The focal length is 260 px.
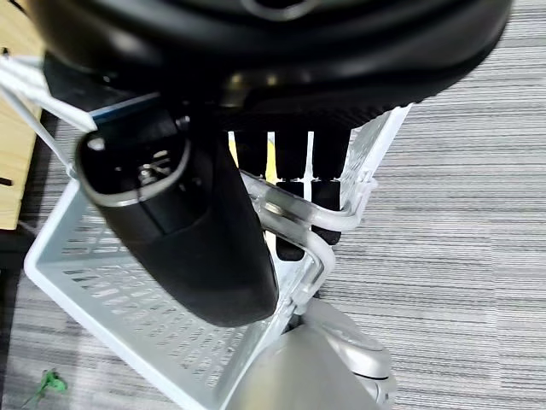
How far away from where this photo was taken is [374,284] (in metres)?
0.556

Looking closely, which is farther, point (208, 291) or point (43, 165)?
point (43, 165)

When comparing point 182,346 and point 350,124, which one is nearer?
point 350,124

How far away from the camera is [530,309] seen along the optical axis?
1.649 ft

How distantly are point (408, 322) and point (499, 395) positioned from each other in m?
0.207

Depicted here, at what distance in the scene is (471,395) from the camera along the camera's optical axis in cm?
49.6

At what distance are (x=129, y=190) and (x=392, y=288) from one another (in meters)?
0.596

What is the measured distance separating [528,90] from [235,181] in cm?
81.3

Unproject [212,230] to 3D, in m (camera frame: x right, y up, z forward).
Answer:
(-0.015, -0.004, 0.065)

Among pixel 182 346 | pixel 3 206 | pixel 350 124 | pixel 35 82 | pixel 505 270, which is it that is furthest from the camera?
pixel 3 206

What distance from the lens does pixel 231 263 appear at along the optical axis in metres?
0.076

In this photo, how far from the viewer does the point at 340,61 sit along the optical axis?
0.049 meters

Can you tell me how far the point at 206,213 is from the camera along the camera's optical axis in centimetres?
6.2

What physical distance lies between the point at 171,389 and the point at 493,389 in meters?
0.610

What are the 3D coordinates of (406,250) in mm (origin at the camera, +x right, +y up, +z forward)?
(288, -82, 558)

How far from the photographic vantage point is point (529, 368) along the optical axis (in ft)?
1.597

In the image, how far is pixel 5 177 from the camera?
644 millimetres

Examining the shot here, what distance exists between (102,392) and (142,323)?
543 mm

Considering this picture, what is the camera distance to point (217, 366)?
0.860 feet

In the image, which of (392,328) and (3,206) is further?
(3,206)

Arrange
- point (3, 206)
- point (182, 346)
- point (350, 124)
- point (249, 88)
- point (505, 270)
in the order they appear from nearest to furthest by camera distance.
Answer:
point (249, 88), point (350, 124), point (182, 346), point (505, 270), point (3, 206)

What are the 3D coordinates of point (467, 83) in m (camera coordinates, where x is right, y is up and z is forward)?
(0.448, 0.298, 0.596)
